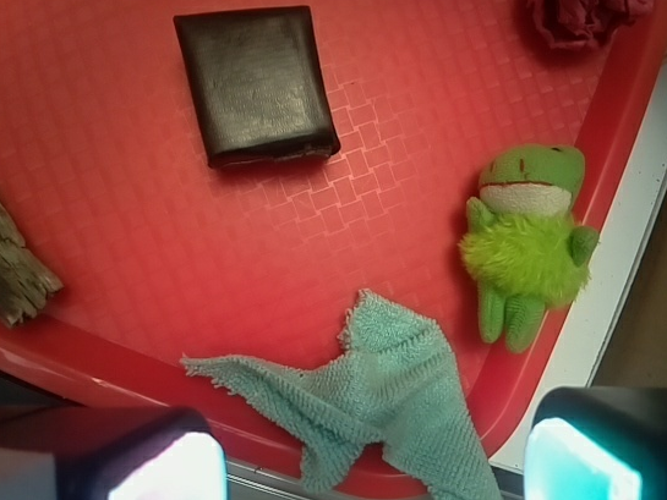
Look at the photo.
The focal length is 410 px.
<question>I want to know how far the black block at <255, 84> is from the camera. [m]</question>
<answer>~0.125 metres</answer>
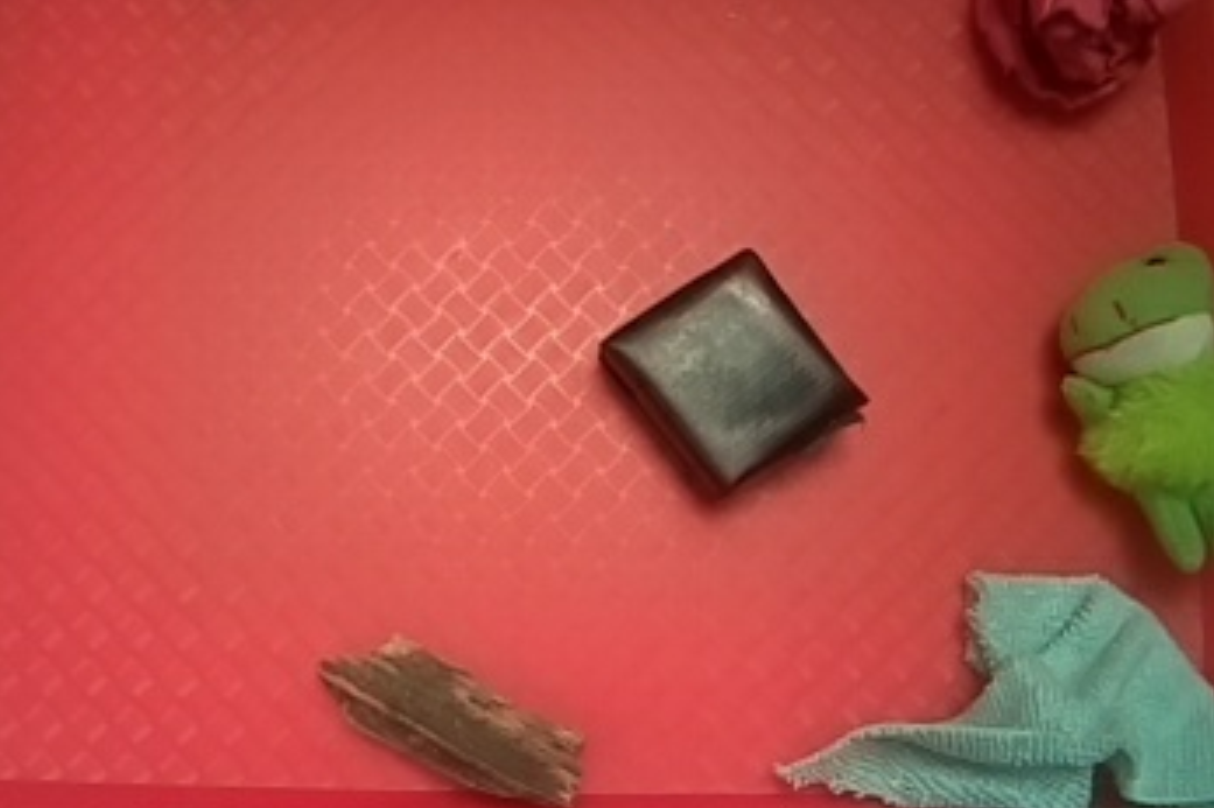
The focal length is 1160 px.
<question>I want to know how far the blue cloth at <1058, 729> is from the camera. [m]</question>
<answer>~0.276 metres</answer>
